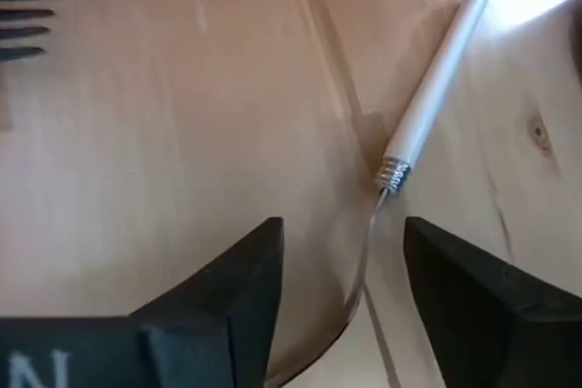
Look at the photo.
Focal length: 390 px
How much higher or lower than the tool line is the white-handled fork at x=429, y=91, as seen by the wrist camera? Target offset 35 mm up.
The white-handled fork at x=429, y=91 left of the gripper? no
How much more must the gripper move forward for its fingers to be level with the white-handled fork at x=429, y=91? Roughly 33 mm ahead of the tips.
